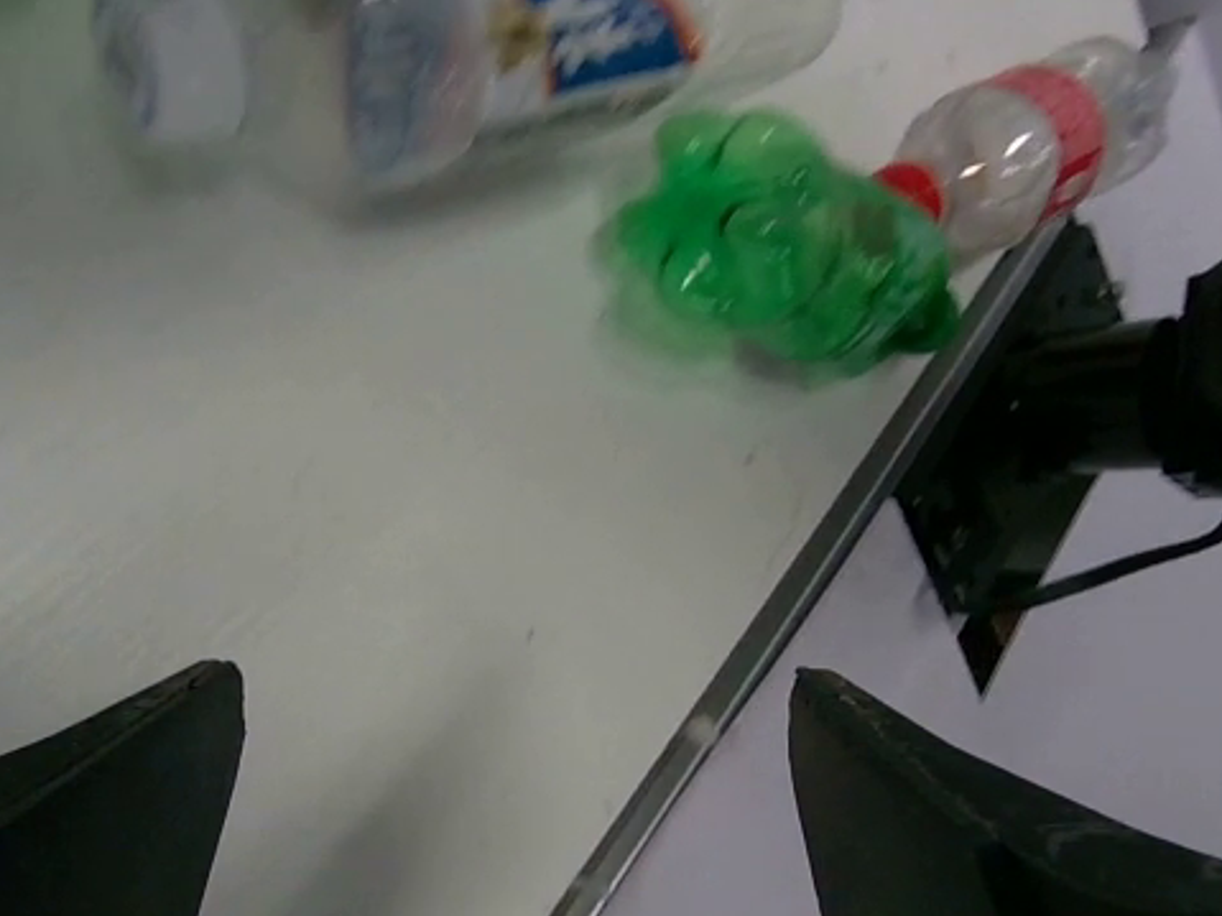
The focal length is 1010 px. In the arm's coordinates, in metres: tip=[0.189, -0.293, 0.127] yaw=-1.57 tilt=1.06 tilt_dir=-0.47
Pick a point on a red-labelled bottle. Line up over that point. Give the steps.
Red-labelled bottle: pixel (1026, 131)
Going straight down, the gripper lands at: (227, 646)
Error right in the image ≈ 0.274 m
Error up in the image ≈ 0.182 m
Image right, in the arm's axes = (cos(yaw), sin(yaw)) = (cos(-1.57), sin(-1.57)) = (0.001, -1.000)
Image up, in the arm's axes = (-sin(yaw), cos(yaw)) = (1.000, 0.001)
Move = error right · image right + error up · image up = 0.274 · (0.001, -1.000) + 0.182 · (1.000, 0.001) = (0.182, -0.274) m
New position = tip + move = (0.189, -0.293) + (0.182, -0.274) = (0.371, -0.567) m
Length of the move = √(0.182² + (-0.274)²) = 0.329 m
Lined up to begin with (within 0.02 m)? 0.329 ≥ 0.02, so no
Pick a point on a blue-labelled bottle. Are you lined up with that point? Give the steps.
Blue-labelled bottle: pixel (493, 39)
Going straight down, the gripper lands at: (227, 646)
Error right in the image ≈ 0.027 m
Error up in the image ≈ 0.125 m
Image right, in the arm's axes = (cos(yaw), sin(yaw)) = (cos(-1.57), sin(-1.57)) = (0.001, -1.000)
Image up, in the arm's axes = (-sin(yaw), cos(yaw)) = (1.000, 0.001)
Move = error right · image right + error up · image up = 0.027 · (0.001, -1.000) + 0.125 · (1.000, 0.001) = (0.125, -0.027) m
New position = tip + move = (0.189, -0.293) + (0.125, -0.027) = (0.314, -0.320) m
Length of the move = √(0.125² + (-0.027)²) = 0.128 m
Lined up (within 0.02 m)? 0.128 ≥ 0.02, so no
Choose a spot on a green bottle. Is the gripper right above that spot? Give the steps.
Green bottle: pixel (784, 236)
Going straight down, the gripper lands at: (227, 646)
Error right in the image ≈ 0.128 m
Error up in the image ≈ 0.110 m
Image right, in the arm's axes = (cos(yaw), sin(yaw)) = (cos(-1.57), sin(-1.57)) = (0.001, -1.000)
Image up, in the arm's axes = (-sin(yaw), cos(yaw)) = (1.000, 0.001)
Move = error right · image right + error up · image up = 0.128 · (0.001, -1.000) + 0.110 · (1.000, 0.001) = (0.110, -0.128) m
New position = tip + move = (0.189, -0.293) + (0.110, -0.128) = (0.299, -0.421) m
Length of the move = √(0.110² + (-0.128)²) = 0.169 m
Lined up (within 0.02 m)? 0.169 ≥ 0.02, so no
